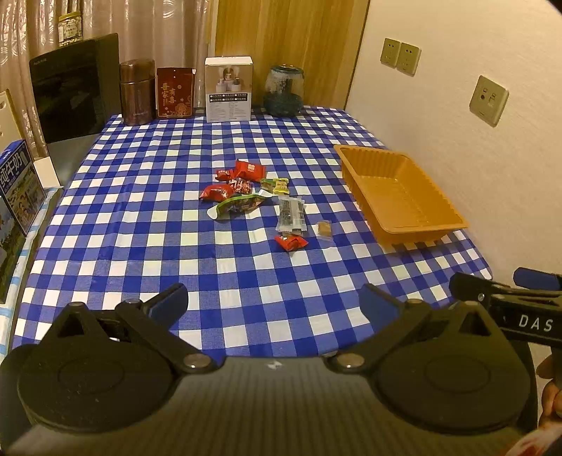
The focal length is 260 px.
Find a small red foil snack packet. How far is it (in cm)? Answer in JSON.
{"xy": [217, 192], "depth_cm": 44.9}
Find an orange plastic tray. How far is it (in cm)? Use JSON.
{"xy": [403, 205], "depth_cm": 52.6}
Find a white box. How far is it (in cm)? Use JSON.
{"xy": [227, 75], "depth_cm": 62.9}
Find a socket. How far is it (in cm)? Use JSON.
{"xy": [391, 48], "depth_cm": 61.5}
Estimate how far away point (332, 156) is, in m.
0.638
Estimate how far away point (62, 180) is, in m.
0.845
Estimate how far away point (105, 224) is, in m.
0.386
